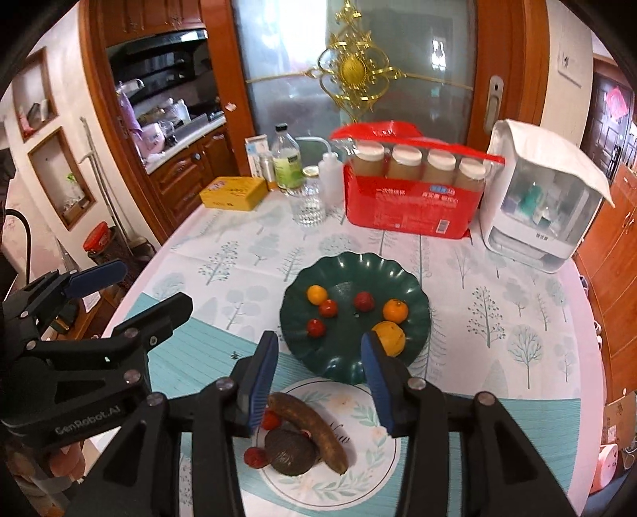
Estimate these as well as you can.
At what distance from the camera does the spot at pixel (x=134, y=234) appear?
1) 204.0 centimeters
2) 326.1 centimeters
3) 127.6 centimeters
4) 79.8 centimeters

3

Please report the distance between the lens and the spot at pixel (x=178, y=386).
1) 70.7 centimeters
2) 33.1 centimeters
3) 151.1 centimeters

2

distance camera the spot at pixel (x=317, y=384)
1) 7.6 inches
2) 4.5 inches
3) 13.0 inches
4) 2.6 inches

3

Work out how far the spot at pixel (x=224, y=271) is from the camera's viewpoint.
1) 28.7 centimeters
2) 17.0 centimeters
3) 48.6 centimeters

3

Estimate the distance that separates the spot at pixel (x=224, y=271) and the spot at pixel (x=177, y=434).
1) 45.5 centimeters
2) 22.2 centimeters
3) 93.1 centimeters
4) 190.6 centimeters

1

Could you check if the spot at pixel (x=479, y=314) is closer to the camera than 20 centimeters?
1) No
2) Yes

1

